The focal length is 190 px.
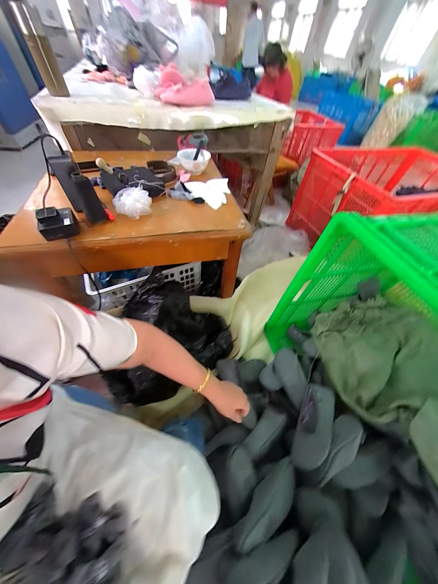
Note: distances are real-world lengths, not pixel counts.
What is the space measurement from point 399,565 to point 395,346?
0.58 meters

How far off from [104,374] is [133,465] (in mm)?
268

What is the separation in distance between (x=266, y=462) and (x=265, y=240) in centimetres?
106.0

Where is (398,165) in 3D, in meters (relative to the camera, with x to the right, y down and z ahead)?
(1.475, -1.041, 1.535)

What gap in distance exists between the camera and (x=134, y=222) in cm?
50.7

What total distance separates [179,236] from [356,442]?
2.460 feet

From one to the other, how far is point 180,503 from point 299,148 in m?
2.53

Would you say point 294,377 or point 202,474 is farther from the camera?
point 294,377

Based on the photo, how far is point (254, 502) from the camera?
453 millimetres

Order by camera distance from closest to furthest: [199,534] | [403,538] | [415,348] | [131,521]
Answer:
[131,521] → [199,534] → [403,538] → [415,348]

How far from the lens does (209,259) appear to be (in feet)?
1.99

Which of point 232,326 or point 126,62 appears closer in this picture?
point 232,326

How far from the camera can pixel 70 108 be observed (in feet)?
2.38

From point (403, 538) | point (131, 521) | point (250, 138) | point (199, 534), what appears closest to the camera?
point (131, 521)

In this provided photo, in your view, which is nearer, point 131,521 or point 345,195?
point 131,521

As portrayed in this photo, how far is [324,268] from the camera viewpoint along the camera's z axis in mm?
634

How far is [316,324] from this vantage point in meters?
0.81

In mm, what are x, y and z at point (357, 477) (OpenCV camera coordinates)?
(411, 551, 556)

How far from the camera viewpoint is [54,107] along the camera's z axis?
27.99 inches

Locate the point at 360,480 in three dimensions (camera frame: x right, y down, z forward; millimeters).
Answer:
(421, 559, 554)

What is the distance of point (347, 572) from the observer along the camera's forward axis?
0.42m

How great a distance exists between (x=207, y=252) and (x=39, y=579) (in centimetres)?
62.8

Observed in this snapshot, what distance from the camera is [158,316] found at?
0.55 meters
